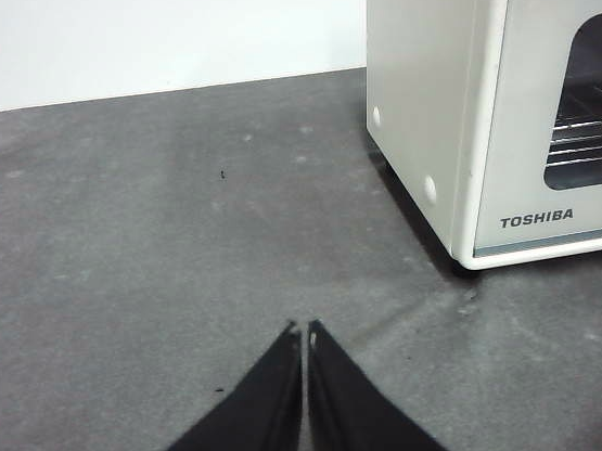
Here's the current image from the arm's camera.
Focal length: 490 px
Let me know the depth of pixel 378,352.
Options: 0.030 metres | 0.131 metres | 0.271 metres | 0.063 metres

0.271 metres

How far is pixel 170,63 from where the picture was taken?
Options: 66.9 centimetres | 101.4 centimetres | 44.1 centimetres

66.9 centimetres

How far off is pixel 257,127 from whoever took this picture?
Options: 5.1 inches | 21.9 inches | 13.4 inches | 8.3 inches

21.9 inches

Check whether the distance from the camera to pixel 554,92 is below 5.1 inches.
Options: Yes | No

No

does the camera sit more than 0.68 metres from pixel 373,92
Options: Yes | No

No

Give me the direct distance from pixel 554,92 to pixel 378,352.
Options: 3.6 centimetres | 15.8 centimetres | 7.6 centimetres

15.8 centimetres

